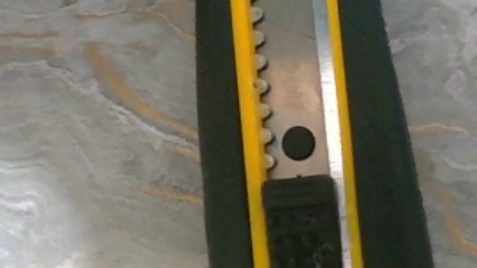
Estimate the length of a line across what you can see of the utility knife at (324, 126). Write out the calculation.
Real size ~ 3.2 cm
Edge pixels: (199, 126), (405, 126)
Size in the image = 405 - 199 = 206 px
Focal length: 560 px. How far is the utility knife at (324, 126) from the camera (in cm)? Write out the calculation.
Distance from the camera = focal length * real size / size in the image = 560 * 3.2 / 206 = 8.7 cm
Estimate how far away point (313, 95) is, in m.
0.097
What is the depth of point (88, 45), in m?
0.109
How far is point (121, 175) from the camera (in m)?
0.105
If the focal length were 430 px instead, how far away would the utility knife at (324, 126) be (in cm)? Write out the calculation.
Distance from the camera = focal length * real size / size in the image = 430 * 3.2 / 206 = 6.7 cm
